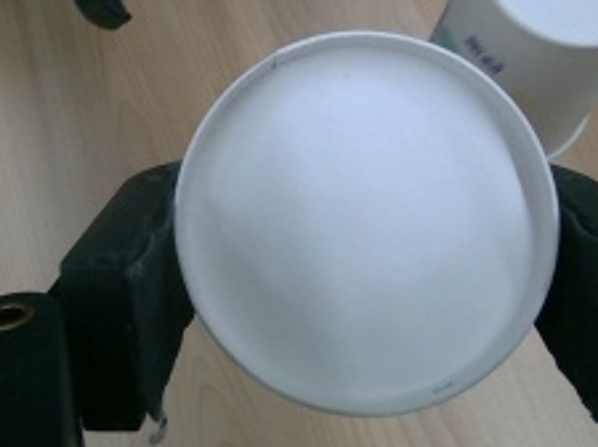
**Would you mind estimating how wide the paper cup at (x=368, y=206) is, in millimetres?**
55

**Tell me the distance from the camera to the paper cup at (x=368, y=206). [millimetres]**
85

